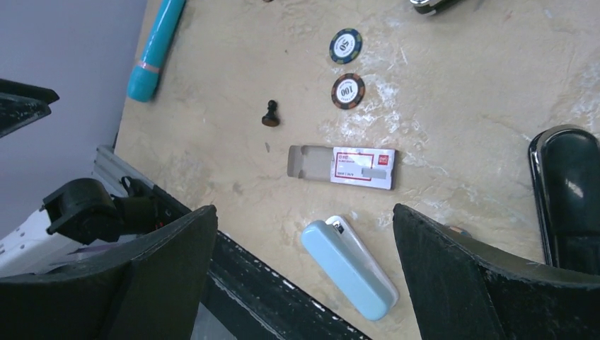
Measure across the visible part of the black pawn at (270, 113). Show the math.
Real size ≈ 3.5 cm
Edge pixels: (270, 100), (270, 126)
Size in the image = 126 - 100 = 26 px
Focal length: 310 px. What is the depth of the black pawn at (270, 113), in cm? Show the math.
Depth = focal length · real size / size in the image = 310 · 3.5 / 26 = 41.7 cm
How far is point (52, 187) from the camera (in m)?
0.657
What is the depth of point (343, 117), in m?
0.340
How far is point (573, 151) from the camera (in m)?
0.174
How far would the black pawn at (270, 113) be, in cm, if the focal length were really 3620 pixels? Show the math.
Depth = focal length · real size / size in the image = 3620 · 3.5 / 26 = 487.3 cm
